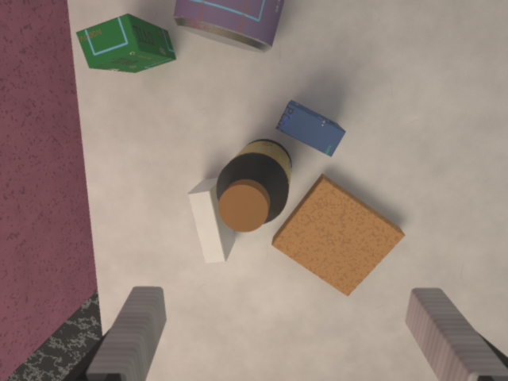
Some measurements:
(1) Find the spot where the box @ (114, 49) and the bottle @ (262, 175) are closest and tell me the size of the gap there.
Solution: Roughly 96 mm.
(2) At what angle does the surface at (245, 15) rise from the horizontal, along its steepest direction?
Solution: Roughly 31°.
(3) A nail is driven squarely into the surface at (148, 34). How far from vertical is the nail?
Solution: Roughly 90°.
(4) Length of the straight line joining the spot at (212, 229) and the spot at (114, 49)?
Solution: Roughly 155 mm.
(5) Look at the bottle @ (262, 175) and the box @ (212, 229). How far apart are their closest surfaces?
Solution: Roughly 17 mm.
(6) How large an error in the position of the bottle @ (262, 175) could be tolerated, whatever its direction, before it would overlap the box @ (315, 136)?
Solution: Roughly 18 mm.
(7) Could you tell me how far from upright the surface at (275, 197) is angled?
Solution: Roughly 28°.
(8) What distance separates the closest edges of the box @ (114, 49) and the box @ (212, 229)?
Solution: Roughly 110 mm.
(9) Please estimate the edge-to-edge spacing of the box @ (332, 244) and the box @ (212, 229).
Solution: Roughly 38 mm.
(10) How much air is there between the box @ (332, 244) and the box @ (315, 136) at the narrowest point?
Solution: Roughly 27 mm.
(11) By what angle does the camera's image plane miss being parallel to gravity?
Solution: Roughly 72°.
